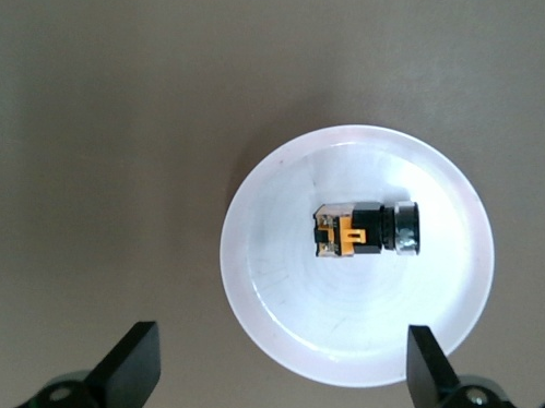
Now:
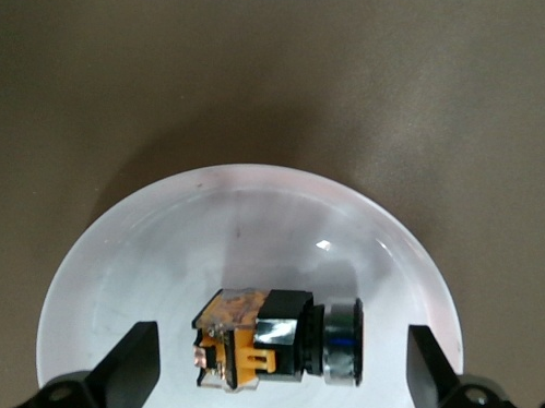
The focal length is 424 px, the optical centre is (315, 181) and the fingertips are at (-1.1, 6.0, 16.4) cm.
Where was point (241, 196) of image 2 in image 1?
[309, 159]
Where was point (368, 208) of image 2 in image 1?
[398, 138]
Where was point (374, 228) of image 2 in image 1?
[406, 150]
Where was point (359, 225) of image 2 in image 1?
[396, 152]
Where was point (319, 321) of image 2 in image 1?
[391, 216]
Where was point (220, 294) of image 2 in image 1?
[323, 206]
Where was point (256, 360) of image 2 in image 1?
[353, 236]
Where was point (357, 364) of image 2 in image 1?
[416, 239]
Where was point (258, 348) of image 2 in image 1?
[354, 228]
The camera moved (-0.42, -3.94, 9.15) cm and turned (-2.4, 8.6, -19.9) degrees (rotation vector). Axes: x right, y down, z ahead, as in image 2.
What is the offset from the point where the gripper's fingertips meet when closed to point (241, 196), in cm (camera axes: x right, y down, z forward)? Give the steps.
Same point in image 1: (309, 159)
Lens distortion: small
Corrected for the turn = (309, 159) rotated by (2.4, -8.6, 19.9) degrees = (257, 129)
Shift in y = 129 − 196 = -67 px
Pixels from centre = 129 − 181 = -52 px
Depth = (focal length × move down − pixels from centre × move ahead) ÷ shift = (424 × (-3.94) − (-52) × 9.15) ÷ (-67) = (-1670.56 − (-475.8)) ÷ (-67) = -1194.76 ÷ (-67) = 17.8 cm
Right of the camera = (x − centre x) × depth ÷ focal length = (241 − 315) × 17.8 ÷ 424 = -3.1 cm
Down from the camera = (y − centre y) × depth ÷ focal length = (196 − 181) × 17.8 ÷ 424 = 0.6 cm
Offset = (right, down, depth) − fingertips = (-3.1, 0.6, 17.8) − (-1.1, 6.0, 16.4) = (-2.0, -5.4, 1.4) cm
Between the fingers? no
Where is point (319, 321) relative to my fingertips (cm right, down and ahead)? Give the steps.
Same point in image 1: (391, 216)
Lens distortion: small
Corrected for the turn = (391, 216) rotated by (2.4, -8.6, 19.9) degrees = (315, 211)
Shift in y = 211 − 321 = -110 px
Pixels from centre = 211 − 181 = 30 px
Depth = (focal length × move down − pixels from centre × move ahead) ÷ shift = (424 × (-3.94) − 30 × 9.15) ÷ (-110) = (-1670.56 − 274.5) ÷ (-110) = -1945.06 ÷ (-110) = 17.7 cm
Right of the camera = (x − centre x) × depth ÷ focal length = (319 − 315) × 17.7 ÷ 424 = 0.2 cm
Down from the camera = (y − centre y) × depth ÷ focal length = (321 − 181) × 17.7 ÷ 424 = 5.8 cm
Offset = (right, down, depth) − fingertips = (0.2, 5.8, 17.7) − (-1.1, 6.0, 16.4) = (1.3, -0.2, 1.3) cm
Between the fingers? maybe
